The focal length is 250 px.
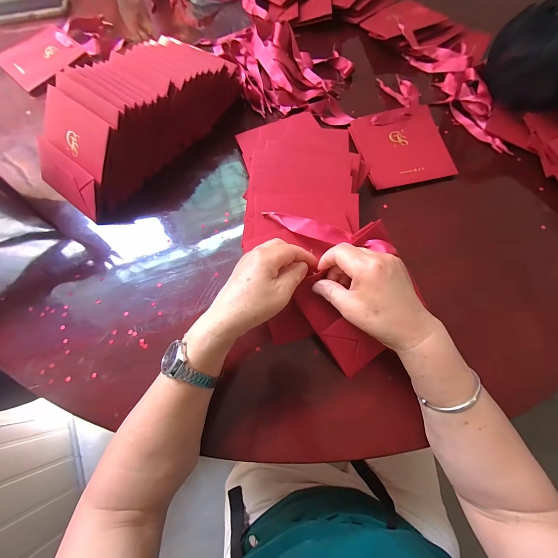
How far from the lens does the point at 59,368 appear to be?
30.4cm

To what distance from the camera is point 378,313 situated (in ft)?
0.74

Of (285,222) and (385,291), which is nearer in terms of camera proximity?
(385,291)

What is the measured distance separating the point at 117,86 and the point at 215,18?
1.817ft

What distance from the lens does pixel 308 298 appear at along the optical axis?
0.29m

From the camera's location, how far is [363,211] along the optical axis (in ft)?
1.37

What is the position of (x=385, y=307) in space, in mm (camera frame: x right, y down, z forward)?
(94, 26, 222)

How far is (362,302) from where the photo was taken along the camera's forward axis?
0.23 m

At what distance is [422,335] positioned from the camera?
223 mm

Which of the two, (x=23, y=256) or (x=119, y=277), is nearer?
(x=119, y=277)

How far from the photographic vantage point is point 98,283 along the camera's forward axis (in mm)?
347

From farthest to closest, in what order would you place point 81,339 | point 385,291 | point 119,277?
point 119,277 → point 81,339 → point 385,291

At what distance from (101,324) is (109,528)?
20.8cm

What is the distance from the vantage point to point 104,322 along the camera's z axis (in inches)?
12.72

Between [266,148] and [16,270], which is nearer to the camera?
[266,148]

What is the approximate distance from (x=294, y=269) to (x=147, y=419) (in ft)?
0.63

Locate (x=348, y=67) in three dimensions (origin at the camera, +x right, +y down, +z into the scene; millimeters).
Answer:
(137, -415, 493)

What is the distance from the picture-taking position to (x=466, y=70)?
0.46m

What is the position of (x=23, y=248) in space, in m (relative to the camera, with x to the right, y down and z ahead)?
(-0.461, -0.055, 0.454)

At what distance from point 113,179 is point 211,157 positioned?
0.20 meters

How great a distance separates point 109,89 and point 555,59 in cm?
64.0

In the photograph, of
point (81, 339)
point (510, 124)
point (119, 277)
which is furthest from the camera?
point (510, 124)

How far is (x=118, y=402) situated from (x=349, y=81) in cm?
68.1
